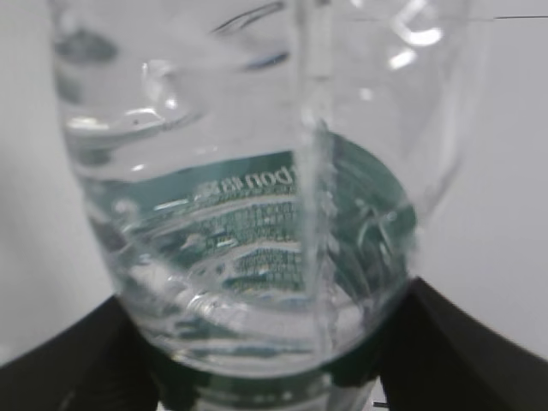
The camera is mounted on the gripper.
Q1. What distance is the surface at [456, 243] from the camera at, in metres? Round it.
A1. In this image, the depth of the surface at [456, 243] is roughly 0.32 m.

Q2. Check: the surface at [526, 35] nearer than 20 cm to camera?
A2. No

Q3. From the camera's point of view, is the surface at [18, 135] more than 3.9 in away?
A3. Yes

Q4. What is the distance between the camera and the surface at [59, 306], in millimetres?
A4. From the lens, the surface at [59, 306] is about 202 mm away.

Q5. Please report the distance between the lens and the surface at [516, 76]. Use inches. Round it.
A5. In this image, the depth of the surface at [516, 76] is roughly 12 in.

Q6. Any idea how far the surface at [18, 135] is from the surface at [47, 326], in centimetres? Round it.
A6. The straight-line distance between the surface at [18, 135] and the surface at [47, 326] is 9 cm.

